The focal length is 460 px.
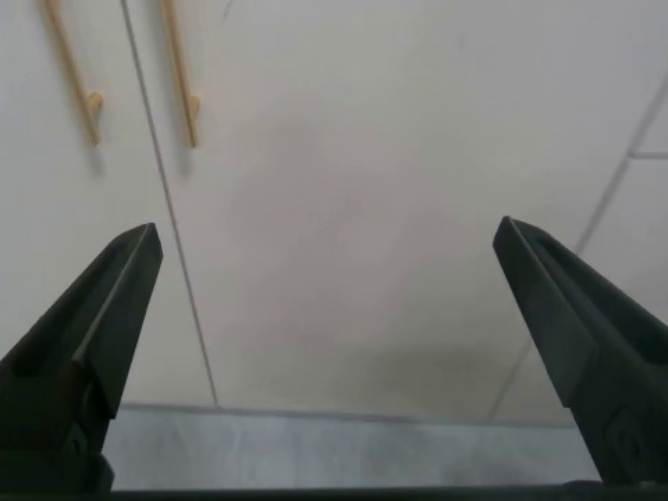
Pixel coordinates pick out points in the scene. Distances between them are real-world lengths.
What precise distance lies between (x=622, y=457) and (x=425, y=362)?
53.4 cm

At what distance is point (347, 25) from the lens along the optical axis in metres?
0.31

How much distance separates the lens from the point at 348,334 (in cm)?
55.4

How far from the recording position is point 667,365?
81 mm

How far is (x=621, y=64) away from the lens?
338mm

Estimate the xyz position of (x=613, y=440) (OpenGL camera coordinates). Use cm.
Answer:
(5.0, -3.4, -8.5)

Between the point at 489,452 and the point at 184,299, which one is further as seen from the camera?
the point at 489,452

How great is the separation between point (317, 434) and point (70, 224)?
54.2cm

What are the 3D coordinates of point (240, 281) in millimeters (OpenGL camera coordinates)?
(-103, -34, -481)

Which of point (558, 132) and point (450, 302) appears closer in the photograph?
point (558, 132)

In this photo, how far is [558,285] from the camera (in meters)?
0.10

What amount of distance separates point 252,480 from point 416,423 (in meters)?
0.29

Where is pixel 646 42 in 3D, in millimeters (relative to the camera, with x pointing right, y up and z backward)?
(212, 142, -328)

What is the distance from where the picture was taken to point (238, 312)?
51.9 cm

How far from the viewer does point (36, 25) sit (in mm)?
294

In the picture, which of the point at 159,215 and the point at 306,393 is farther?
the point at 306,393

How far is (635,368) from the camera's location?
8.0 centimetres

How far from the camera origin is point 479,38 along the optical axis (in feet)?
1.04

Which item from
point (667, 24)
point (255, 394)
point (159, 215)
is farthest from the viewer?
point (255, 394)

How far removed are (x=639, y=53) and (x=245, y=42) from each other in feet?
0.90

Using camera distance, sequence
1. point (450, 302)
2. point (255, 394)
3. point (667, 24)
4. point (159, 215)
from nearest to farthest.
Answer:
1. point (667, 24)
2. point (159, 215)
3. point (450, 302)
4. point (255, 394)

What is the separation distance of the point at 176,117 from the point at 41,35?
104 mm

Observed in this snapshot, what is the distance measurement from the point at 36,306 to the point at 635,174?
2.049 ft
